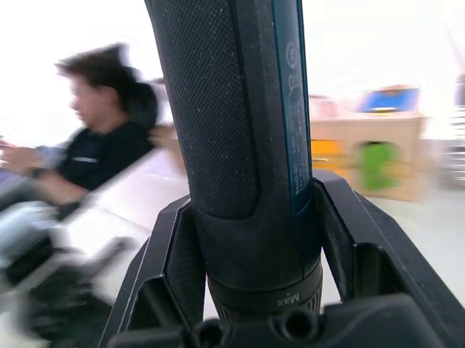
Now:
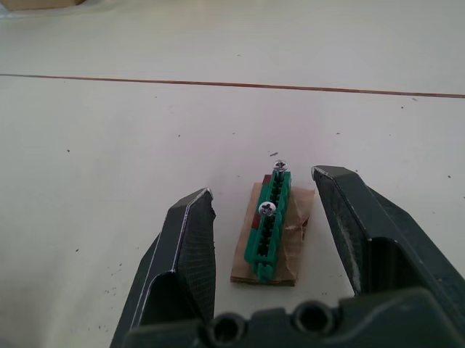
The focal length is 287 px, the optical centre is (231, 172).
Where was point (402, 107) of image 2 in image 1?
out of view
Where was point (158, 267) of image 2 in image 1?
on the gripper
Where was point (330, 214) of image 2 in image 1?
on the gripper
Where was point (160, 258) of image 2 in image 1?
on the gripper
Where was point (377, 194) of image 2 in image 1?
on the gripper
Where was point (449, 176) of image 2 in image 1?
out of view
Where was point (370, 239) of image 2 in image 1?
on the gripper
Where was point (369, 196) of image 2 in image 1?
on the gripper
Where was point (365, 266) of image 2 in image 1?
on the gripper
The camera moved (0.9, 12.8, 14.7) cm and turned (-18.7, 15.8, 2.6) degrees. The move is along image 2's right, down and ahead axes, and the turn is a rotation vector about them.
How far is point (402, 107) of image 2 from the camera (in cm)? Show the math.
Match in image 1: out of view, so can't triangulate
Depth ~ 15.3 cm
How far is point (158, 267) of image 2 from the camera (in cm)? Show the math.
Match in image 1: it moves with the camera, so can't triangulate
Depth ~ 6.5 cm
